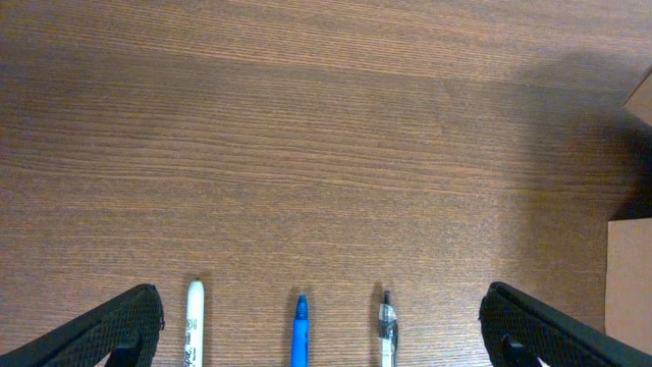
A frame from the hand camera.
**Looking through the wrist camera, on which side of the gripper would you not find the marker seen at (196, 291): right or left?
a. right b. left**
a

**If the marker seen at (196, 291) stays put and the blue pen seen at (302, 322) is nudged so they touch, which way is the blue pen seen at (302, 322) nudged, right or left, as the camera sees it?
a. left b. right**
a

